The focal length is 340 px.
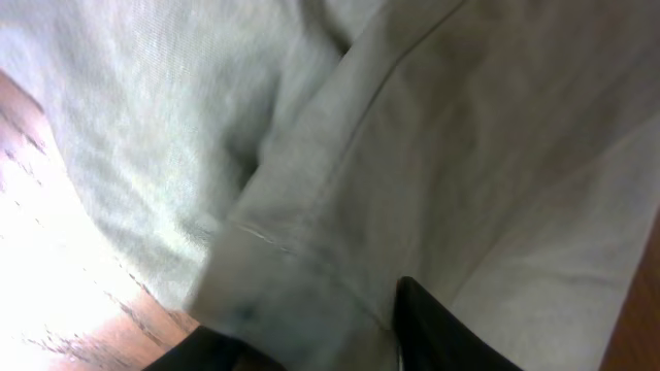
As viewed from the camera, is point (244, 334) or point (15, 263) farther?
point (15, 263)

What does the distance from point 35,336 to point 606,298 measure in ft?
0.698

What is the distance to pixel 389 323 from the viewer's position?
0.083m

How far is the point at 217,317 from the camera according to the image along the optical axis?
0.070 metres

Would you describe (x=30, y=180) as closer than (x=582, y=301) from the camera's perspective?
Yes

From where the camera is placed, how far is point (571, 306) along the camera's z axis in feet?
0.437

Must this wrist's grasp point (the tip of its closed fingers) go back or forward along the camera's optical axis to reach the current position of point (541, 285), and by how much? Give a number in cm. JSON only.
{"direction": "forward", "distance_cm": 3.1}

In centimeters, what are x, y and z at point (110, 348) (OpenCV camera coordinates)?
(-7.5, 5.7, 11.5)

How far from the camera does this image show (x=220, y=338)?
64mm

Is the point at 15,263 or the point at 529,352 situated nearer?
the point at 15,263

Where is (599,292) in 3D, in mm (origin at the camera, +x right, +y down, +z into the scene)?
(111, 44, 135)

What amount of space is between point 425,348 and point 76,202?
10.5 centimetres

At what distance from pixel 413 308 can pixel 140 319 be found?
0.094m

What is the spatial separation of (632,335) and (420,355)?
15.8 centimetres

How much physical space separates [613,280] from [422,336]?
11.8cm

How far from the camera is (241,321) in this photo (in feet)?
0.232

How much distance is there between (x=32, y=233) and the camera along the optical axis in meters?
0.100

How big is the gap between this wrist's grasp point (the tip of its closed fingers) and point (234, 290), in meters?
0.034

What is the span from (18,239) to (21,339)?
0.036m

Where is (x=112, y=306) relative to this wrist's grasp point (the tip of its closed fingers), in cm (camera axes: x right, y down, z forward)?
(-7.2, 0.6, 1.6)

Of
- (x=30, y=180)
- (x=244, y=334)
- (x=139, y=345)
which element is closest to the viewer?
(x=244, y=334)

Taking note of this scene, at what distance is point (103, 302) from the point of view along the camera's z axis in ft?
0.361

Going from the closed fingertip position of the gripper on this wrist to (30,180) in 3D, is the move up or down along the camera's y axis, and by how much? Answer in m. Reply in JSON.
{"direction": "up", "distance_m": 0.036}

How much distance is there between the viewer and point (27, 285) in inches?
4.10

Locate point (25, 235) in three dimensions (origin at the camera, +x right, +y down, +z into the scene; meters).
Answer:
(-0.091, 0.015, 0.100)

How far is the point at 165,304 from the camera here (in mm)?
114

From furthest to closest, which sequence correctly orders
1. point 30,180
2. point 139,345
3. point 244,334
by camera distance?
point 139,345 > point 30,180 > point 244,334
